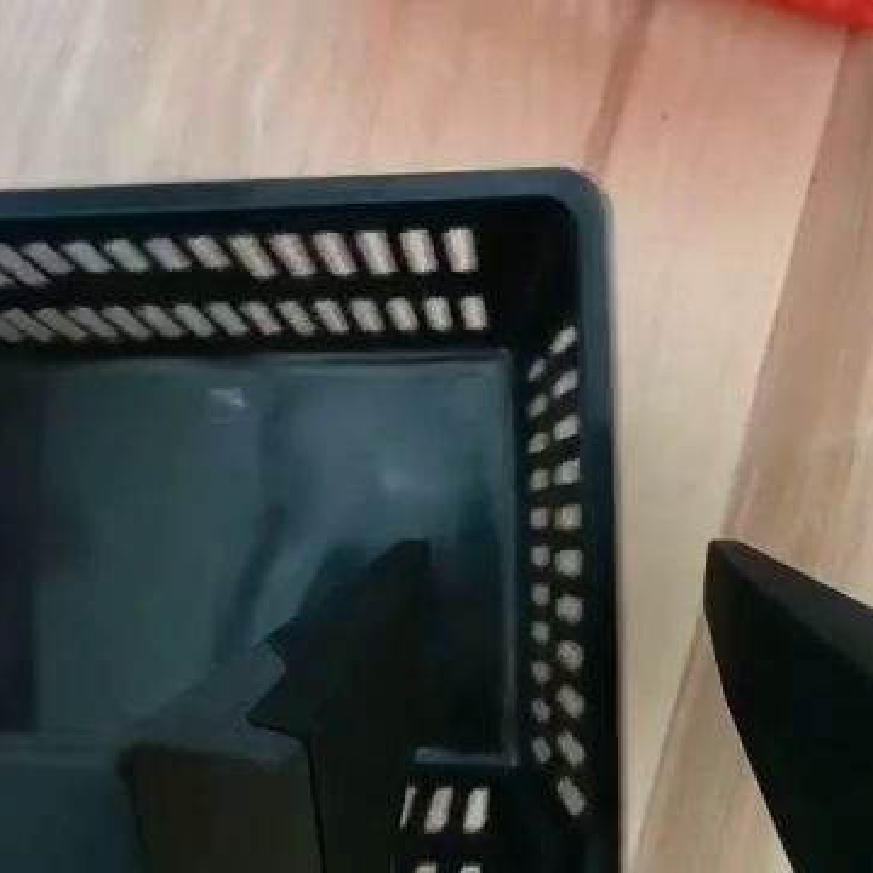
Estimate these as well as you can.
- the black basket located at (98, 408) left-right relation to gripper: Left
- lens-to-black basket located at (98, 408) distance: 7 inches
